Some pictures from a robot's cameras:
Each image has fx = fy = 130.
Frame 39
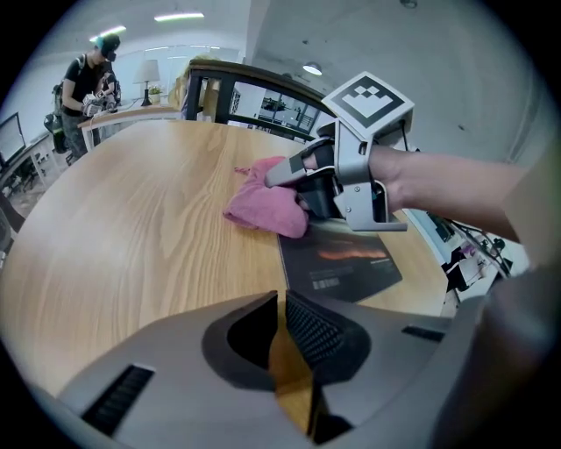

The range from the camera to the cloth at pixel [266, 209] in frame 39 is 144 mm.
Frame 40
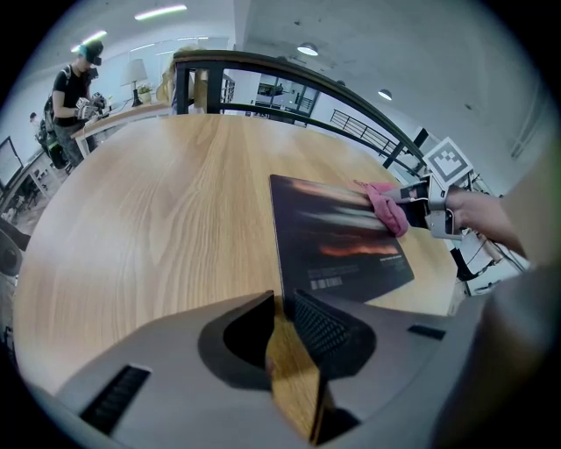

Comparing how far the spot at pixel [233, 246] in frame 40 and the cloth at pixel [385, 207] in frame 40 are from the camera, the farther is the cloth at pixel [385, 207] in frame 40.
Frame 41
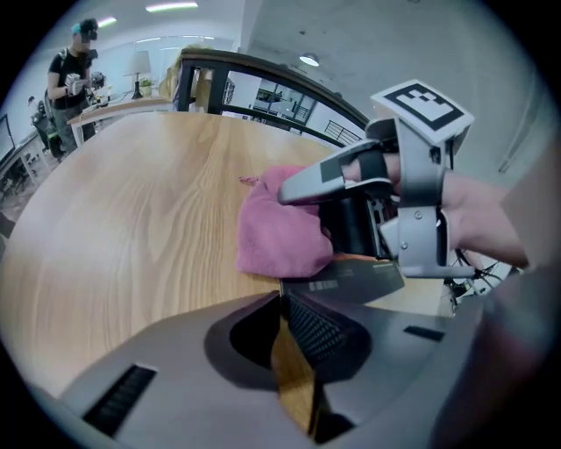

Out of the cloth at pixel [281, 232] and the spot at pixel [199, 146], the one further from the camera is the spot at pixel [199, 146].
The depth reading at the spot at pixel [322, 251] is 107 mm.
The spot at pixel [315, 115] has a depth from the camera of 4981 mm.
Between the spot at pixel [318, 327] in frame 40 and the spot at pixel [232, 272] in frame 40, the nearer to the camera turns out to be the spot at pixel [318, 327] in frame 40.
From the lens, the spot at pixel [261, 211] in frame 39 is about 142 mm away.
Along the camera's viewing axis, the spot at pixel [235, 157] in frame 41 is 219 mm out.
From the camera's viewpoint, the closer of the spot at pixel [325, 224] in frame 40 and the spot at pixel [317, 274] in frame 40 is the spot at pixel [317, 274] in frame 40.
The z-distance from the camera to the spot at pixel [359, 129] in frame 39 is 90 mm.
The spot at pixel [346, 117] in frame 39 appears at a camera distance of 95 mm.
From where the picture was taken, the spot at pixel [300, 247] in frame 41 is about 107 mm away.
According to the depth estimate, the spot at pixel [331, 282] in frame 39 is 137 mm from the camera.
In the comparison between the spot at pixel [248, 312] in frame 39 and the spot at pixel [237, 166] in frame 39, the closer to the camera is the spot at pixel [248, 312] in frame 39.
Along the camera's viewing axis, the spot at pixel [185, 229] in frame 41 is 110 mm out.
